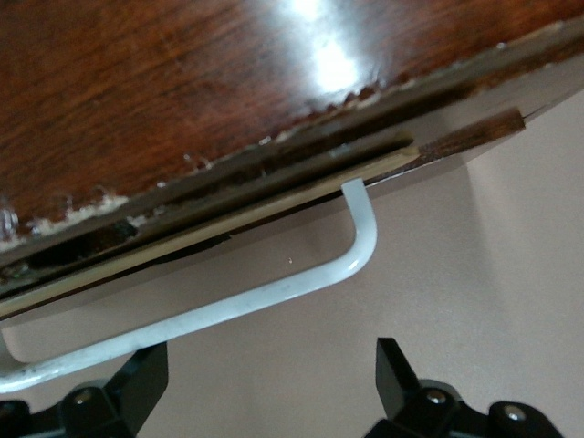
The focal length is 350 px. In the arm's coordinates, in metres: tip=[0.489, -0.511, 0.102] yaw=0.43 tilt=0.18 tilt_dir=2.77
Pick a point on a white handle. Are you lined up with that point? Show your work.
White handle: pixel (19, 376)
Going straight down, the gripper lands at: (300, 308)
Error right in the image ≈ -0.087 m
Error up in the image ≈ 0.005 m (measured in the arm's xy plane; from this camera angle, the point appears below the landing spot)
Image right, in the arm's axes = (cos(yaw), sin(yaw)) = (cos(0.43), sin(0.43)) = (0.909, 0.417)
Image up, in the arm's axes = (-sin(yaw), cos(yaw)) = (-0.417, 0.909)
Move = error right · image right + error up · image up = -0.087 · (0.909, 0.417) + 0.005 · (-0.417, 0.909) = (-0.081, -0.032) m
New position = tip + move = (0.489, -0.511) + (-0.081, -0.032) = (0.408, -0.543) m
Distance to move = √((-0.081)² + (-0.032)²) = 0.087 m
Lined up (within 0.02 m)? 0.087 ≥ 0.02, so no
